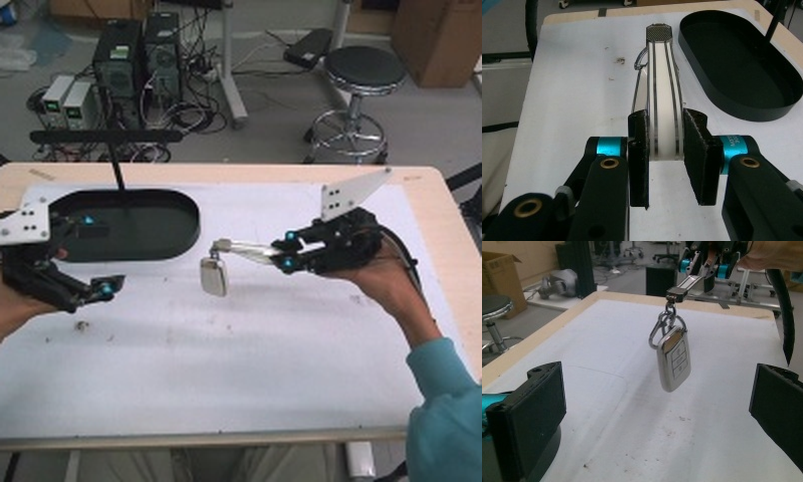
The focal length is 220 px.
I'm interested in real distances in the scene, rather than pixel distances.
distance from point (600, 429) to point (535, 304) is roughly 227.4 centimeters
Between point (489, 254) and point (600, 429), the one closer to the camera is point (600, 429).
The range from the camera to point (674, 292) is 20.2 centimeters.
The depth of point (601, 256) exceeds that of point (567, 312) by 280.6 centimeters.
